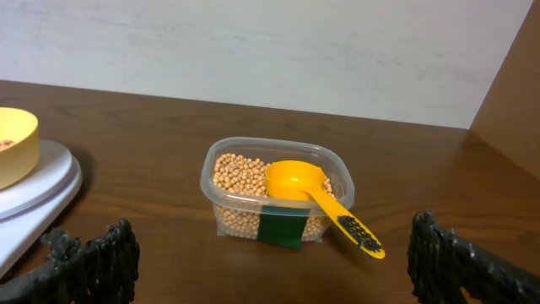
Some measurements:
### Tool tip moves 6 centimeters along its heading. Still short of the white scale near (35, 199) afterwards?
Yep.

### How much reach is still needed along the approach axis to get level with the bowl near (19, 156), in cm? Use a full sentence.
The remaining forward travel before the fingers are even with the bowl near (19, 156) is 16.0 centimeters.

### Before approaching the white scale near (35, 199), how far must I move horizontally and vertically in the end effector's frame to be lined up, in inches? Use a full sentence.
The in-plane displacement from the gripper axis to the white scale near (35, 199) amounts to 9.0 inches to the left and 3.3 inches down.

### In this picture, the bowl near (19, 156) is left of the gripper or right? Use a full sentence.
In this image, the bowl near (19, 156) sits on the gripper's left.

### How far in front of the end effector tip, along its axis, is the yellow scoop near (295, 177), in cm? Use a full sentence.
The along-axis distance from the fingertips to the yellow scoop near (295, 177) works out to 19.0 centimeters.

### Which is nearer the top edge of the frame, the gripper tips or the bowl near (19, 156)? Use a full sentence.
The bowl near (19, 156) is nearer the top of the frame than the gripper tips.

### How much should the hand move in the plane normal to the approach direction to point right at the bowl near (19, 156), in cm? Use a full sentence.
To center the bowl near (19, 156) on the tool axis, the gripper moves 23.8 centimeters to the left and 4.2 centimeters down.

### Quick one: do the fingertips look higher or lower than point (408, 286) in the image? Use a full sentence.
The fingertips are higher in the image.

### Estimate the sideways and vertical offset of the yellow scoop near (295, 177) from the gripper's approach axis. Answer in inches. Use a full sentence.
To center the yellow scoop near (295, 177) on the tool axis, the gripper moves 1.2 inches to the right and 3.2 inches down.

